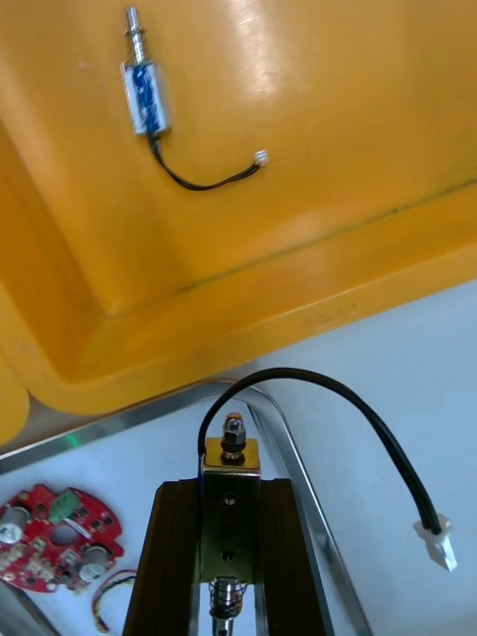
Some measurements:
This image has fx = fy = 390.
Give me the depth of the spot at (270, 151). Roughly is fine.
8 inches.
Which one's nearer, the spot at (383, 548) or the spot at (73, 100)?
The spot at (73, 100).
Work out how far the spot at (219, 304) is from the camera's viewpoint. Roughly is fine.
8 inches.
How far do you reckon the spot at (73, 100) is from the spot at (100, 41)? Roughly is fine.
1 inch.
Estimate the camera's range to the spot at (96, 183). Roughly is fine.
8 inches.
